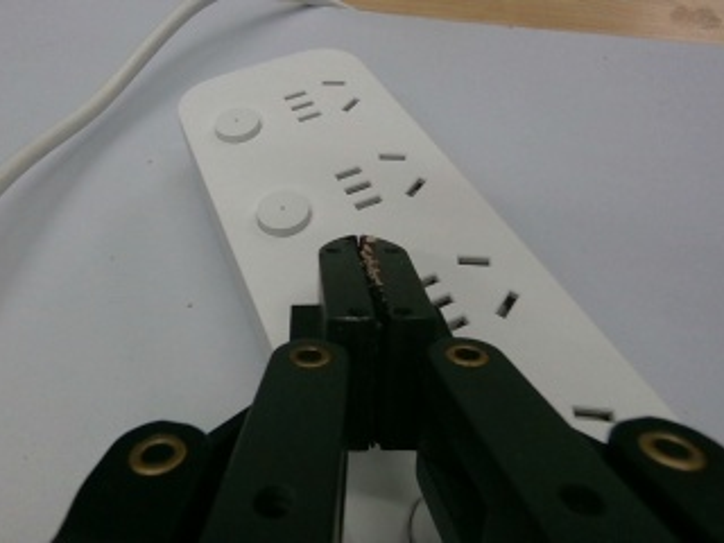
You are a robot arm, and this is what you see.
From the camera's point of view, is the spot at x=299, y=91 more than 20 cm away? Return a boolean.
False
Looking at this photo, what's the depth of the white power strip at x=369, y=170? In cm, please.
14.1 cm
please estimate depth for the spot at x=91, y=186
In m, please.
0.184 m
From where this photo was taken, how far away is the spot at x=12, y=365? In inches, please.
5.4 in
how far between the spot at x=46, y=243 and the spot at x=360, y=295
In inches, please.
5.5 in
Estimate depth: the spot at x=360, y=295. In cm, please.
8.5 cm
